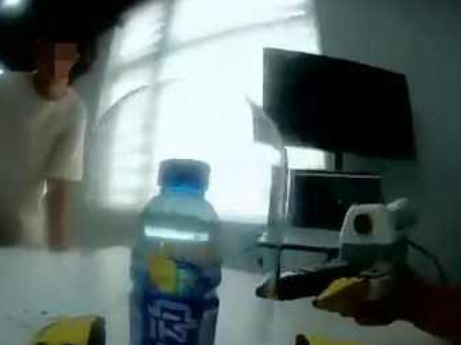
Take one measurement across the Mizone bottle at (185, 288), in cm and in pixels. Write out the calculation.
Real span ~ 6.4 cm
Edge pixels: (131, 286), (217, 290)
Span in the image = sqrt((217 - 131)**2 + (290 - 286)**2) = 86 px
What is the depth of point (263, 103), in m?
0.953
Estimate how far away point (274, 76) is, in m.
0.950
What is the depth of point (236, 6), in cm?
165.1
